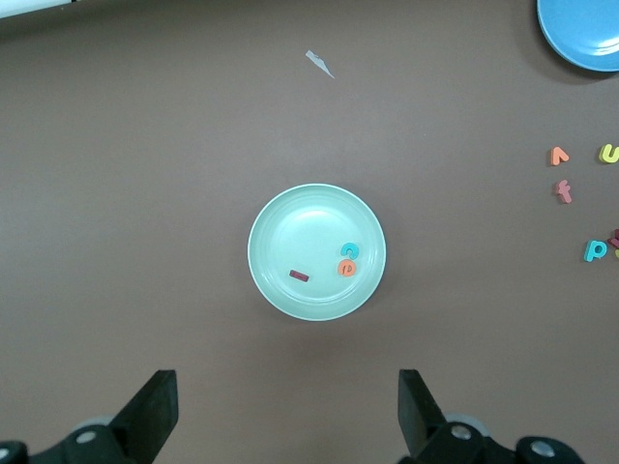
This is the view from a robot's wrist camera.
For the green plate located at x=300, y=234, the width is 20 centimeters.
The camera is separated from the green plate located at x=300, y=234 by 55 centimeters.
